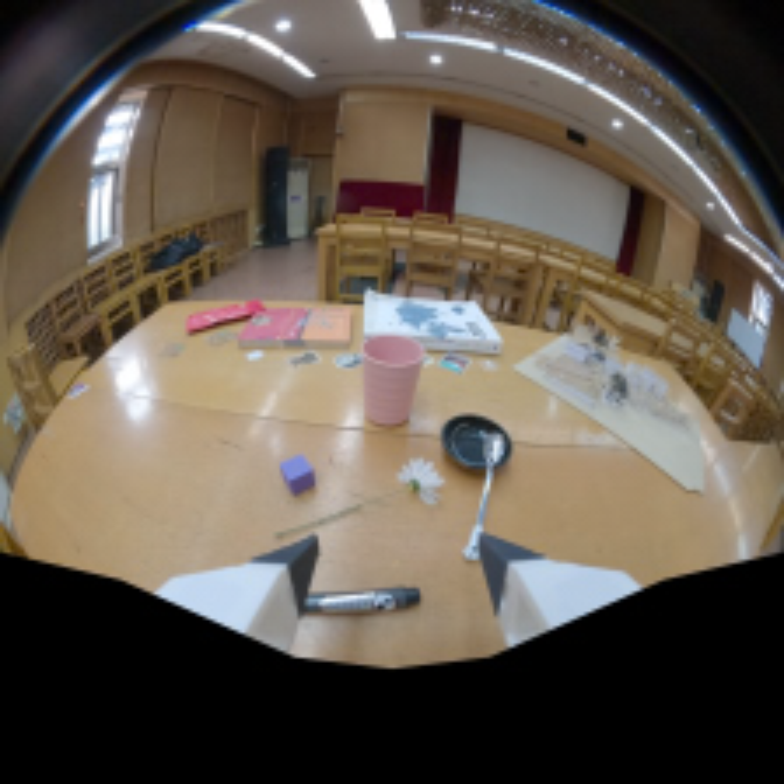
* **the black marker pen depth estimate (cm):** 22
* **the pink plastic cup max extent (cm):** 11
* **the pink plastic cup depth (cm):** 36
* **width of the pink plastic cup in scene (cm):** 6
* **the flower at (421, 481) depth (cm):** 32
